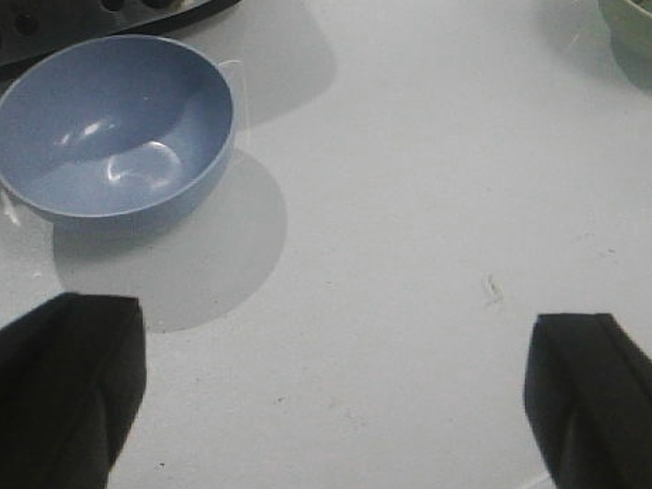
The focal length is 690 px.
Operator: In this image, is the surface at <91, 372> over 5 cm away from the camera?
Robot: yes
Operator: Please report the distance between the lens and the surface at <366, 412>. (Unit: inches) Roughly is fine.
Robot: It's 14 in away.
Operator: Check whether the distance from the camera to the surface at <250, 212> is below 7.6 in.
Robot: no
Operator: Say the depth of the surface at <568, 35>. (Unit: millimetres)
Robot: 492 mm, roughly.
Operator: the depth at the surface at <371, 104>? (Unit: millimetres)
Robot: Roughly 460 mm.
